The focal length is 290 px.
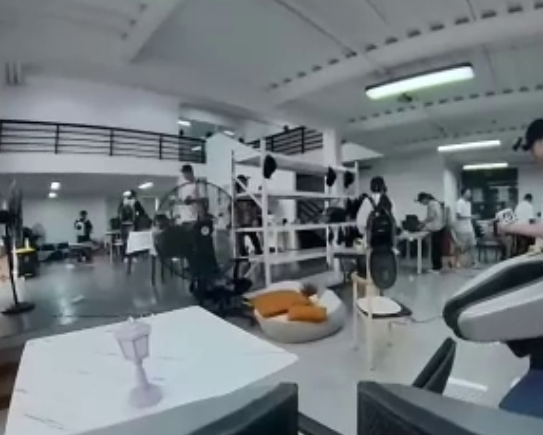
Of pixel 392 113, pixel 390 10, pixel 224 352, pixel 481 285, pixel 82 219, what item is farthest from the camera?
pixel 82 219

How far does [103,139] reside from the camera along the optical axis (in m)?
4.881

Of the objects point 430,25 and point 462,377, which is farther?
point 430,25

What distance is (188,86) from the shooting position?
327.4 centimetres

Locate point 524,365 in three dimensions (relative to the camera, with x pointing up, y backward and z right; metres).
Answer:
(-1.113, -1.481, 1.891)

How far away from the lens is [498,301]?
14.0 centimetres

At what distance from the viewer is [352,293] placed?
3686mm

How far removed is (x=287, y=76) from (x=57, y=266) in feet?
16.430

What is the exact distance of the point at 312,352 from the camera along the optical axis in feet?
7.346

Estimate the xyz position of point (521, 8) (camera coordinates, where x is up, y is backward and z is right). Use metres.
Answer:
(1.902, -1.629, 2.025)

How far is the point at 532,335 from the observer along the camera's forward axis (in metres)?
0.125

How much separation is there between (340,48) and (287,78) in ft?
3.057

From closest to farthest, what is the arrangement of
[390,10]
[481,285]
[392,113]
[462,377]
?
1. [481,285]
2. [462,377]
3. [390,10]
4. [392,113]

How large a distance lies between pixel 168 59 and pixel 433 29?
276.9 centimetres

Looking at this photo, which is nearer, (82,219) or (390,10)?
(390,10)

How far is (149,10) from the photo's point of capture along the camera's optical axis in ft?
6.781

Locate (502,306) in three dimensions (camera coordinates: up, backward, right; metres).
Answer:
(-0.053, -0.135, 0.140)

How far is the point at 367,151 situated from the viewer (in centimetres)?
498.7

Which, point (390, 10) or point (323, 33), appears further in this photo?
point (323, 33)

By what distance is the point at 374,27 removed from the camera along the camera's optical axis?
2.389 meters

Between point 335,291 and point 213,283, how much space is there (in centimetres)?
178.9

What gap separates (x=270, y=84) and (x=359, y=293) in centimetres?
293.5

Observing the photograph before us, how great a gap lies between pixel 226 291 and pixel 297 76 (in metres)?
2.734
